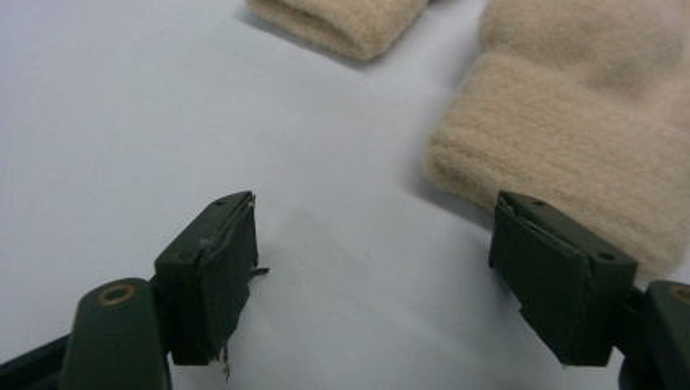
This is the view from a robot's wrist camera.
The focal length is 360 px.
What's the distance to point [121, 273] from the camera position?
10.4 cm
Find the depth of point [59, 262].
10.6 cm
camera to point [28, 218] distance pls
11.4 cm
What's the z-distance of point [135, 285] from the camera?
6.2 cm
